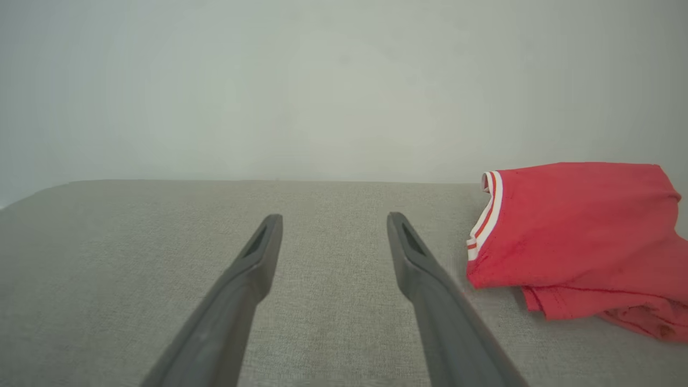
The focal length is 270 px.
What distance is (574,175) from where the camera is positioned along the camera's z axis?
10.61 inches

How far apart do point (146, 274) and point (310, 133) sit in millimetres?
404

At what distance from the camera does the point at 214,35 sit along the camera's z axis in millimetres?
487

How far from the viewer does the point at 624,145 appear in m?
0.509

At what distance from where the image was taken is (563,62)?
45.4cm

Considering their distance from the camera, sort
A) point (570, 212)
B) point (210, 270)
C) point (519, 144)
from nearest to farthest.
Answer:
point (570, 212)
point (210, 270)
point (519, 144)

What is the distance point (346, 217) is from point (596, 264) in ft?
0.792

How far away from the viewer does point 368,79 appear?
1.650ft

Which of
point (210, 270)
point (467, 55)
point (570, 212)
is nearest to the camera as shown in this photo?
point (570, 212)

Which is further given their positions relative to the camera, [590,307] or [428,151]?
[428,151]

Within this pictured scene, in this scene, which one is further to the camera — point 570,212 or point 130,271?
point 130,271

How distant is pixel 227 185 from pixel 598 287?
48.4 cm

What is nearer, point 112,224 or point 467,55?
point 112,224

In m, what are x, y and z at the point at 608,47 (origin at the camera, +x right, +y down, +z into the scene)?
(0.461, -0.290, 0.433)

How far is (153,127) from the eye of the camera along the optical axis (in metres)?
0.595

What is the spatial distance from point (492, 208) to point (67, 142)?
93.3 centimetres

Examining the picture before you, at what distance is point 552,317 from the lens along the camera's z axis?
19.5 centimetres

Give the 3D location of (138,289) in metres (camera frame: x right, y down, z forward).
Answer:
(-0.199, 0.073, 0.250)

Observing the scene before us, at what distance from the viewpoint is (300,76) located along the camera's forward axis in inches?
20.18

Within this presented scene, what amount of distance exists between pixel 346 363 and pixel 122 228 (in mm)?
336

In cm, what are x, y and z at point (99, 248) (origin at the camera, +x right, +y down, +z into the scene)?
(-28.7, 4.1, 30.2)

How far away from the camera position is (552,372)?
18.0 centimetres

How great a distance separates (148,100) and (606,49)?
0.894 metres
